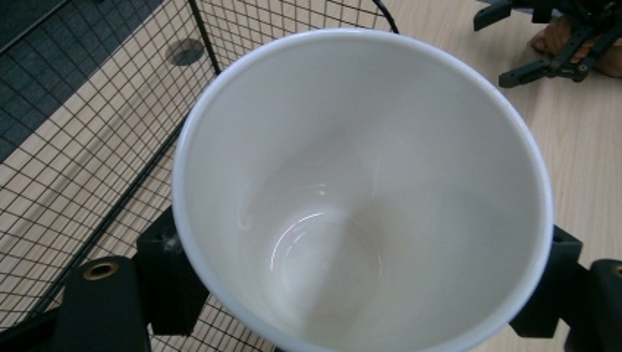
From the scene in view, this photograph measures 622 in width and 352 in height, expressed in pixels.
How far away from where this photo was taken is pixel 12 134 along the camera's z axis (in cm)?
82.5

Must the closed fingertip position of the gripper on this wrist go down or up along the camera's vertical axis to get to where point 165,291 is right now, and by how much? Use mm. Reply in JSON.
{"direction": "down", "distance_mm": 18}

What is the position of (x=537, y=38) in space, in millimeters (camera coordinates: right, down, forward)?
(284, -173, 396)

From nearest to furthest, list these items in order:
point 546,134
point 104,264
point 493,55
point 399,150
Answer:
point 104,264 → point 399,150 → point 546,134 → point 493,55

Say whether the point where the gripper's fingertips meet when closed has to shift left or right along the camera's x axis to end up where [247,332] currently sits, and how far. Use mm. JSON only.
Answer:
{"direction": "left", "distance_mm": 61}

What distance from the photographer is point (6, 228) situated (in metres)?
0.300

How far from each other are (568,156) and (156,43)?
500mm

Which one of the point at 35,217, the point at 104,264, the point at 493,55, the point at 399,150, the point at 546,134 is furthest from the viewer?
the point at 493,55

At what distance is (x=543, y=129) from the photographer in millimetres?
349

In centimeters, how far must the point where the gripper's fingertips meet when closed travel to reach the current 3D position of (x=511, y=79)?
30.9

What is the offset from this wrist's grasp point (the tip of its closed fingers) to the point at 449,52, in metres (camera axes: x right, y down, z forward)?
(0.166, -0.166, 0.289)

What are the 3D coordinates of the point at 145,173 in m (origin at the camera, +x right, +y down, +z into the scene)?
(-0.166, -0.003, 0.318)

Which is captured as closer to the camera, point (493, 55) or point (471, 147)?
point (471, 147)

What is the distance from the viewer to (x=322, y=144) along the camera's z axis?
0.096 metres

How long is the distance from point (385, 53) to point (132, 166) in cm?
32.6

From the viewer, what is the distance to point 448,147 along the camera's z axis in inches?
2.99

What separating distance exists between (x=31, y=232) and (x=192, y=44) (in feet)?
0.889

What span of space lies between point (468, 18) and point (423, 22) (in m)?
0.064

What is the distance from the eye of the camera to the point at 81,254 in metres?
0.280

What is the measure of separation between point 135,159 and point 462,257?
1.111 feet

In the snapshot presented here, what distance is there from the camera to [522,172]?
0.058m

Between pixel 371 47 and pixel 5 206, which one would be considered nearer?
pixel 371 47

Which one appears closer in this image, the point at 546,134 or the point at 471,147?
the point at 471,147

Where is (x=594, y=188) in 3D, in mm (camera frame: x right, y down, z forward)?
(285, 12, 317)

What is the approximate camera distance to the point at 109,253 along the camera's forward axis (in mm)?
284

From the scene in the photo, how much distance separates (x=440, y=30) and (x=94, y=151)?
1.452ft

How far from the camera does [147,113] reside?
35.5cm
